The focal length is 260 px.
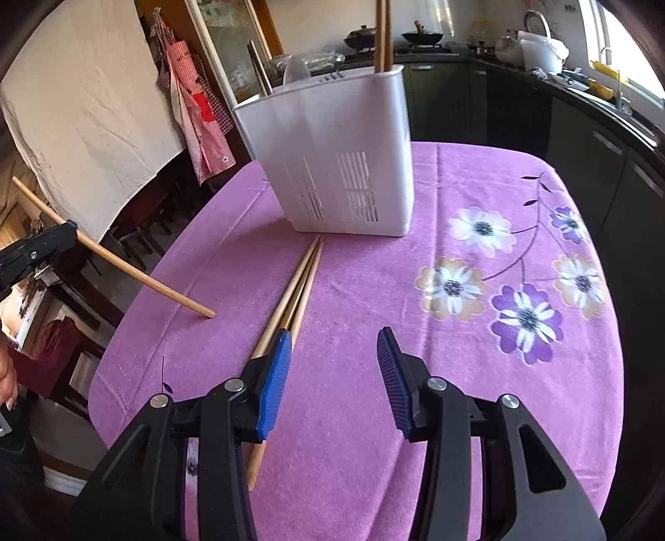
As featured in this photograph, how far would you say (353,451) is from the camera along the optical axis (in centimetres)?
13.9

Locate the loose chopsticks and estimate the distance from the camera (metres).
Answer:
(297, 283), 0.243 metres

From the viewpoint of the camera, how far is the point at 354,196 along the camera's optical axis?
22.5 centimetres

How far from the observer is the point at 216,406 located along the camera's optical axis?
0.213ft

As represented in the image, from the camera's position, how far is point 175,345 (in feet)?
0.77

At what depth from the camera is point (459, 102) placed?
4.102 feet

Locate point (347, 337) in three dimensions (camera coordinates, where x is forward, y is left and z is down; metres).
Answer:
(0.196, -0.014, 0.049)

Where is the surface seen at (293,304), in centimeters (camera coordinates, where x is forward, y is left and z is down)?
(22.5, 3.3, 2.7)

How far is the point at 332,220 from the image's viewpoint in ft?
0.85

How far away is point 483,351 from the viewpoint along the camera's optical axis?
0.16 meters

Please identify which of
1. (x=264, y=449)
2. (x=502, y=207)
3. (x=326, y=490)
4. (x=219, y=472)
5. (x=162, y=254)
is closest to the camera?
(x=219, y=472)

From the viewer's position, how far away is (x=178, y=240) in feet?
1.23

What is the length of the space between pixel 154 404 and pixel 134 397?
23.5cm

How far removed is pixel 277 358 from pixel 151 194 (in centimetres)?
188.1

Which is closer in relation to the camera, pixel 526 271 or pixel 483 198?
pixel 526 271

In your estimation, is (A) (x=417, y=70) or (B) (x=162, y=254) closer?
(A) (x=417, y=70)

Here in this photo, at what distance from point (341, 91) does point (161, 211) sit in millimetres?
1844

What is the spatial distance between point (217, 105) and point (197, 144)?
0.711 feet
